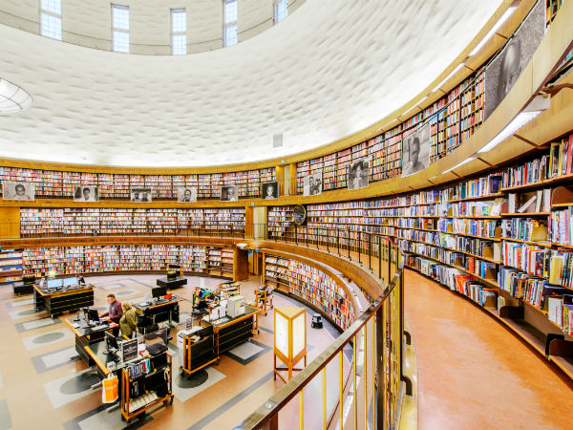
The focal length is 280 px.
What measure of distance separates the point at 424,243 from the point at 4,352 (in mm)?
9649

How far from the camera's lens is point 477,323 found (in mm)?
3387

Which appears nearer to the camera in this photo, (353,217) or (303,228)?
(353,217)

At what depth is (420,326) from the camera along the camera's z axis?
3165mm

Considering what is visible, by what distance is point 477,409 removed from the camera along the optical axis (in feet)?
6.08

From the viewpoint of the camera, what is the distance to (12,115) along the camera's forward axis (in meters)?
10.7

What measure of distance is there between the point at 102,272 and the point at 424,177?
14.8m

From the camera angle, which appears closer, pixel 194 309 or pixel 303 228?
pixel 194 309

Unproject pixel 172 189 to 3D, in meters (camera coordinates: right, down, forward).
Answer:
(-6.14, -1.36, 14.53)

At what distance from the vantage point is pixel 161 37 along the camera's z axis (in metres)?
11.7

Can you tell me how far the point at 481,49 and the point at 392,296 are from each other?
177 inches

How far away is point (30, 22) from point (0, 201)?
722 cm

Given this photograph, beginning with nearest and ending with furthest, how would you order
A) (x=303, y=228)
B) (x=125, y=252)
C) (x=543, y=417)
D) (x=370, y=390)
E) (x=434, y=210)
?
(x=543, y=417) < (x=370, y=390) < (x=434, y=210) < (x=303, y=228) < (x=125, y=252)

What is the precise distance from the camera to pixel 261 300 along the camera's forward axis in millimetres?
8912

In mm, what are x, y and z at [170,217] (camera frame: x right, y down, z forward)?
(-6269, 126, 14576)

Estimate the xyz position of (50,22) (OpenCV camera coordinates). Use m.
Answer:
(-9.20, -7.48, 10.27)

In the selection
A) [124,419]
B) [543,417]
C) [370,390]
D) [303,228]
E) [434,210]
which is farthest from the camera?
[303,228]

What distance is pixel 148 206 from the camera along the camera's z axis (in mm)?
14127

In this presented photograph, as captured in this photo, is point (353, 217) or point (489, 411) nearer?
point (489, 411)

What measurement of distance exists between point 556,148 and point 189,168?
14.1 meters

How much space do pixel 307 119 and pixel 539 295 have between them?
939 centimetres

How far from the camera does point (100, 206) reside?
43.6 feet

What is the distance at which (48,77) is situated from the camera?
10.2 m
